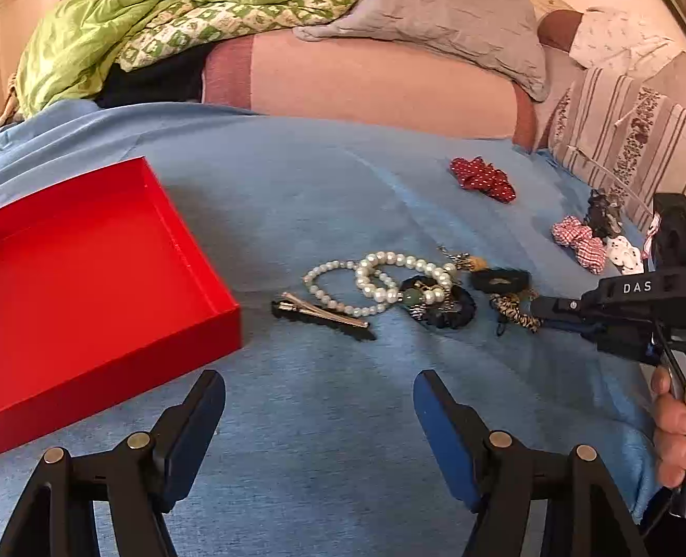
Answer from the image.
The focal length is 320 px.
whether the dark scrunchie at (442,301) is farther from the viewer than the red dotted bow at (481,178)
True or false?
False

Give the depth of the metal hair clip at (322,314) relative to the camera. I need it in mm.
196 millimetres

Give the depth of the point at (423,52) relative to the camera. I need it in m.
0.561 metres

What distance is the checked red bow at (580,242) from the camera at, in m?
0.328 metres

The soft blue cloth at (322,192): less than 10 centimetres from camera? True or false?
False

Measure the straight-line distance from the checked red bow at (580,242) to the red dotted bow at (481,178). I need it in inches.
6.2 inches

